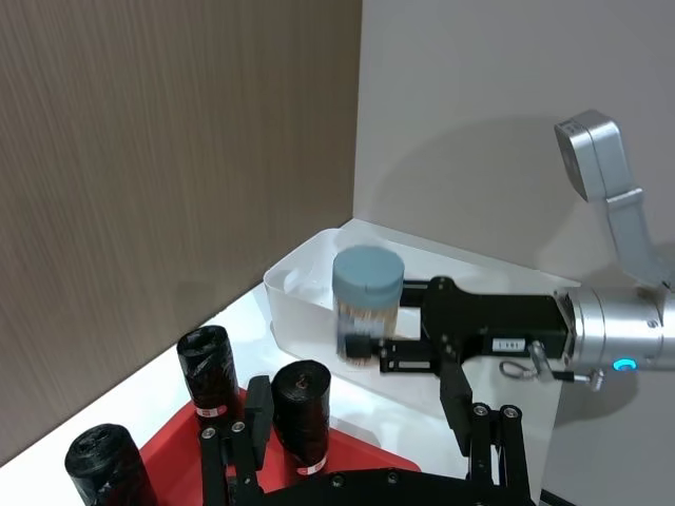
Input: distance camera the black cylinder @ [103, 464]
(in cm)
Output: 28.6 cm
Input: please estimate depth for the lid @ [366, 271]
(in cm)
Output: 27.8 cm
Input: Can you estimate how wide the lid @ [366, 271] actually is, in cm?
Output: 4.6 cm
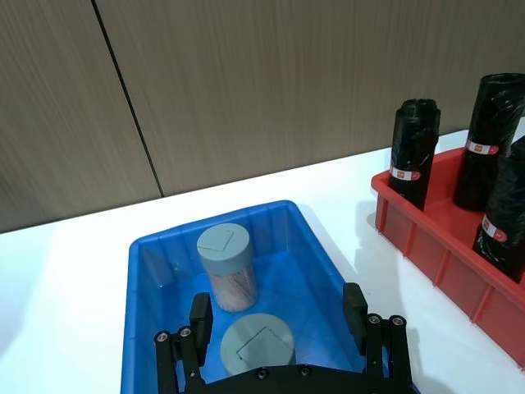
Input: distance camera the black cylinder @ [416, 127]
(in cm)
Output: 30.7 cm
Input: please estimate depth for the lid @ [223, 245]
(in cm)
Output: 28.7 cm
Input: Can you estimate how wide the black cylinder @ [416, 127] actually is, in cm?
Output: 4.0 cm
